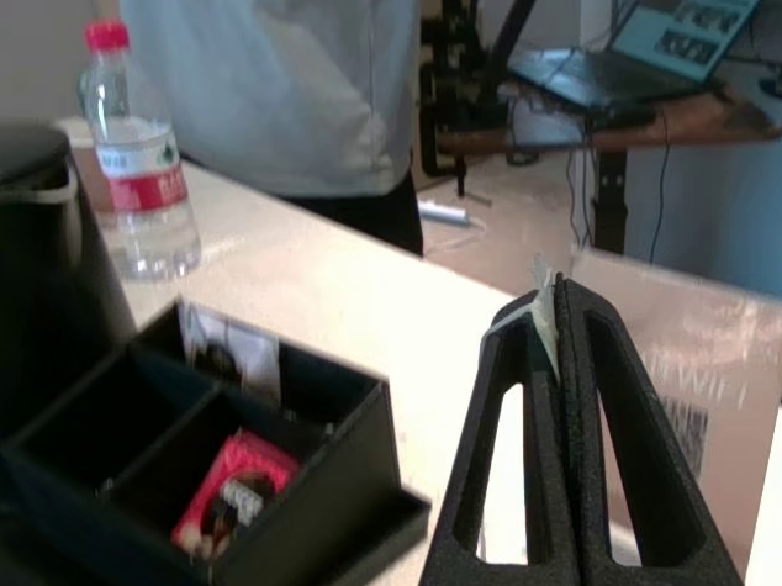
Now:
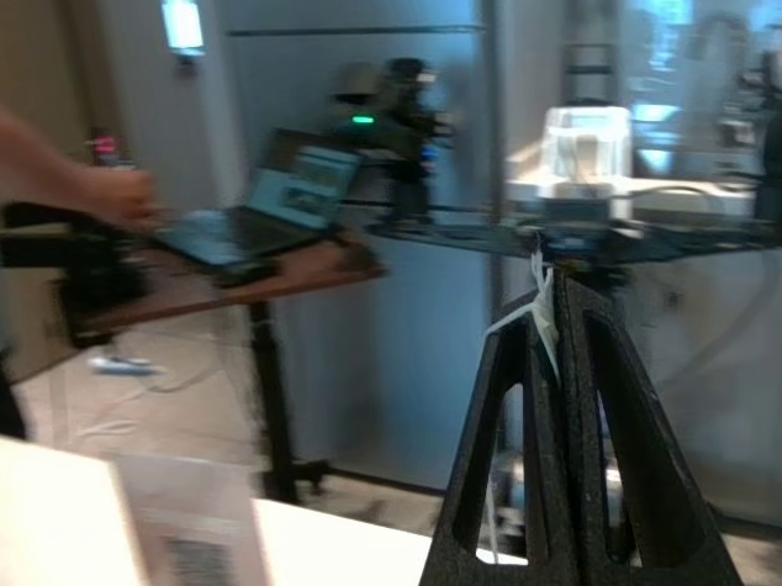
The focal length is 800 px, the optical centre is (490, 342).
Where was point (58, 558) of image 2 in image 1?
[442, 382]
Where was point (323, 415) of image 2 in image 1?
hidden
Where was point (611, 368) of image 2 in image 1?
on the gripper
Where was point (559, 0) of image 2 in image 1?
out of view
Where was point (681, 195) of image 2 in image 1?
out of view
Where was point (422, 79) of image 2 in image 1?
out of view
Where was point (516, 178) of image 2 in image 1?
out of view
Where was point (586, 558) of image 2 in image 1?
on the gripper
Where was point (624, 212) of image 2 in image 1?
out of view
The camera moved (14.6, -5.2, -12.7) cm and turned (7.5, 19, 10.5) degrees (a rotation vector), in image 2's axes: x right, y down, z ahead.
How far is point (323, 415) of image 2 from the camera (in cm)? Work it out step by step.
Same point in image 1: hidden, so can't triangulate
Estimated depth ≈ 197.3 cm
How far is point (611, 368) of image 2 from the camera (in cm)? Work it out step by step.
Same point in image 1: it moves with the camera, so can't triangulate
Estimated depth ≈ 11.1 cm
